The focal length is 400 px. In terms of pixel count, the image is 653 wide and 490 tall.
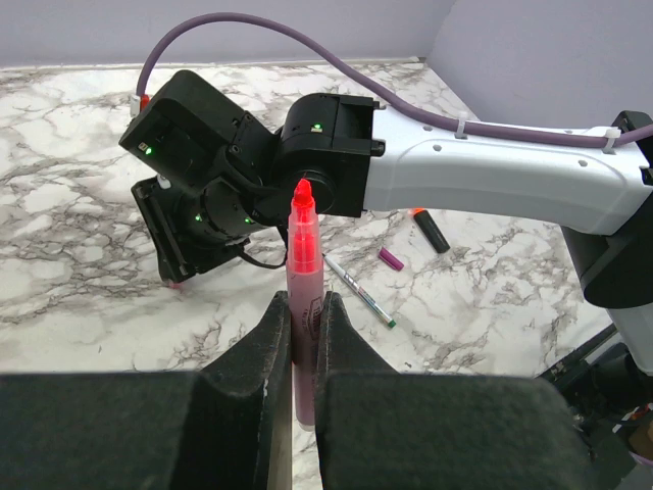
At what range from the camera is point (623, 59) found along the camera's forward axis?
0.694 meters

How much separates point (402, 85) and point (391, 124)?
699 mm

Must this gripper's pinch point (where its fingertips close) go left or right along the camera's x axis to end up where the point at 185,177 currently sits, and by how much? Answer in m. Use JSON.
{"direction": "left", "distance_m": 0.096}

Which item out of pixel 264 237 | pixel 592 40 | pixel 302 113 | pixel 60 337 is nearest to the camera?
pixel 302 113

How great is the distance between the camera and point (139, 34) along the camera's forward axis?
64.3 centimetres

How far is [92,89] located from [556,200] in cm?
65.1

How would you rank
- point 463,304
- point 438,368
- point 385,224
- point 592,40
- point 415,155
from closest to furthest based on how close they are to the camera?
point 415,155, point 438,368, point 463,304, point 385,224, point 592,40

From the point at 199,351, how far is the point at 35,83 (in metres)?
0.479

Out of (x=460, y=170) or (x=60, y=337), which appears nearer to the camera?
(x=460, y=170)

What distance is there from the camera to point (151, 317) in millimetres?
433

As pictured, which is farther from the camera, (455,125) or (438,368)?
(438,368)

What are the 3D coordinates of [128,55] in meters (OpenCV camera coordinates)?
(-0.337, -0.324, 0.660)

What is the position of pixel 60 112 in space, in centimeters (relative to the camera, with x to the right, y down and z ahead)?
(-38.1, -19.4, 55.9)

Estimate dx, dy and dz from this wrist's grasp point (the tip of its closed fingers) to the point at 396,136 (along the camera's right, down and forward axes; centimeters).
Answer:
(5.0, -9.3, 11.2)

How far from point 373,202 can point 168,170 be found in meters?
0.146

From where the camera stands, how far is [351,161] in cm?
25.4

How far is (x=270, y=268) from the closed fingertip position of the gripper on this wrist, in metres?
0.360

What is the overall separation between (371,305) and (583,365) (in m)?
0.331

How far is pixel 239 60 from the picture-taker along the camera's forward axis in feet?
2.525

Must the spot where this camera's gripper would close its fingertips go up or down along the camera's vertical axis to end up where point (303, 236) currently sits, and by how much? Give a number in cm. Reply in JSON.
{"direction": "up", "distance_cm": 2.2}

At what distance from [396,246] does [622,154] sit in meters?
0.359

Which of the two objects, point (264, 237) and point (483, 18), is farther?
point (483, 18)

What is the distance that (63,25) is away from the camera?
22.92 inches

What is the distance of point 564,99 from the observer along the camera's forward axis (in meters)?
0.788

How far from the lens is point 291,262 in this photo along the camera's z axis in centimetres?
11.3

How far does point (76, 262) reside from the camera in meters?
0.443

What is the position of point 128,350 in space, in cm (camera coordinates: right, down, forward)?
(-20.7, 10.3, 40.7)
